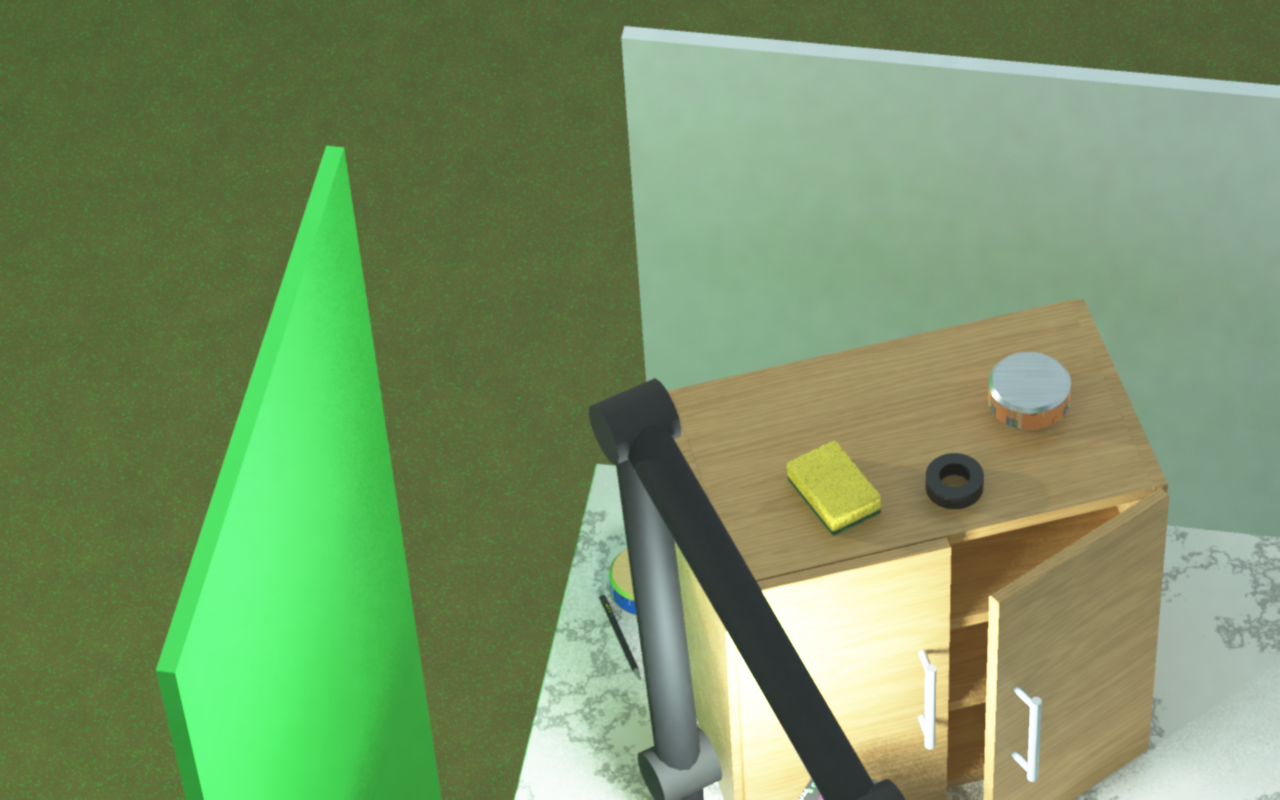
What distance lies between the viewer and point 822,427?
409.8 centimetres

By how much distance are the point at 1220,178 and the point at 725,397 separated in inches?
30.77

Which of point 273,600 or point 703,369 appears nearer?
point 273,600

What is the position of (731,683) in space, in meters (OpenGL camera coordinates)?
(0.095, -0.294, -4.087)

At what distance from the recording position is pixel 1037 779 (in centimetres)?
422.6

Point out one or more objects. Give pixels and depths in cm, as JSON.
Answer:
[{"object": "pen", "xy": [620, 636], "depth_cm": 448.0}, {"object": "sponge", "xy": [834, 487], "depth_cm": 400.9}]

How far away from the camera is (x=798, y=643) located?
4041mm

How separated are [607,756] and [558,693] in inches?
4.14

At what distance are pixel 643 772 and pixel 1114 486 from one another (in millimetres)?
591

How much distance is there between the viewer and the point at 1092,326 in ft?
13.685

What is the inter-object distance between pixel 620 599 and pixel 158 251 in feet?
5.932

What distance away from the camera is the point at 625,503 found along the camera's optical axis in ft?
12.687

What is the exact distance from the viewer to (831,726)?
3.657 m

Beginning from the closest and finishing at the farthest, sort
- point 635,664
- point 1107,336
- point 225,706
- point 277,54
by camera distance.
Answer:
point 225,706, point 635,664, point 1107,336, point 277,54

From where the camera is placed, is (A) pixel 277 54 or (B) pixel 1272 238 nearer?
(B) pixel 1272 238

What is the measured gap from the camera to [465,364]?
5907 mm

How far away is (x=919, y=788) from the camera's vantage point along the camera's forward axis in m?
4.290

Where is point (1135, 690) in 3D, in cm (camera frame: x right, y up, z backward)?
(53.3, -31.3, -424.0)
